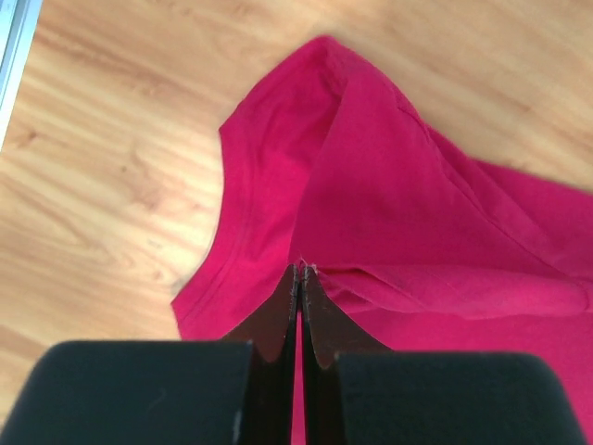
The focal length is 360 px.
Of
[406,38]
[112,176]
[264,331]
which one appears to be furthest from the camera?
[112,176]

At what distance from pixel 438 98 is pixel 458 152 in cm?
4.0

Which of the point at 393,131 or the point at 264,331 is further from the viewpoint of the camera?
the point at 393,131

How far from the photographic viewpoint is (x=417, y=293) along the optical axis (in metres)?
0.270

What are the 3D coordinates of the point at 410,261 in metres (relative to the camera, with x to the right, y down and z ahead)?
(0.082, 0.028, 0.274)

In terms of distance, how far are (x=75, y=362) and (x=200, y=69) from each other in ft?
0.824

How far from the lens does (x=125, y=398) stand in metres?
0.030

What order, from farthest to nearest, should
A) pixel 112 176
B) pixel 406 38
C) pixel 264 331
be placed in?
pixel 112 176, pixel 406 38, pixel 264 331

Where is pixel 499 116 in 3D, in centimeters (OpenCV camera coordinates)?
(14.1, -7.8, 25.7)

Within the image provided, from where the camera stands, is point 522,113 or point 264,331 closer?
point 264,331

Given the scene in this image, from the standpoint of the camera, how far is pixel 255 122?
253 mm

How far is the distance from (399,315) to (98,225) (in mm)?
248

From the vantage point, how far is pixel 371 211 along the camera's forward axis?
0.877 feet

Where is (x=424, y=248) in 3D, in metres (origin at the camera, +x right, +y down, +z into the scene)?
(0.092, 0.018, 0.273)

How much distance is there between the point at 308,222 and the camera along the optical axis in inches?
10.63

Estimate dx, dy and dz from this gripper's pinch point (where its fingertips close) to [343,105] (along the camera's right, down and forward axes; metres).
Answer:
(0.028, -0.100, 0.091)

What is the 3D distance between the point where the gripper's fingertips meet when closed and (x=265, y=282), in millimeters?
144

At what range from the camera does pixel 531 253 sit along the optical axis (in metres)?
0.278

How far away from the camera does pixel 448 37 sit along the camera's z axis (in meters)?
0.242

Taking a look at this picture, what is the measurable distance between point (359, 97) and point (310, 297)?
0.171m

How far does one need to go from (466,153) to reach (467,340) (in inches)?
6.16

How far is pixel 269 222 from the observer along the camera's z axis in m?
0.273

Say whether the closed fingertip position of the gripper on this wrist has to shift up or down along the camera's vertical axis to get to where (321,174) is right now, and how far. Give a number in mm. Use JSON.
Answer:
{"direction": "up", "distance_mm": 57}

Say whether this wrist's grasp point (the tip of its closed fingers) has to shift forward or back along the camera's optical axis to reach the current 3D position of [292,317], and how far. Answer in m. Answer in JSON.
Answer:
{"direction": "back", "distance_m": 0.058}

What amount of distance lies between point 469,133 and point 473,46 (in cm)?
5.8

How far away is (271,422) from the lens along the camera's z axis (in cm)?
5.4

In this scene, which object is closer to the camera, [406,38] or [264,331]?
[264,331]
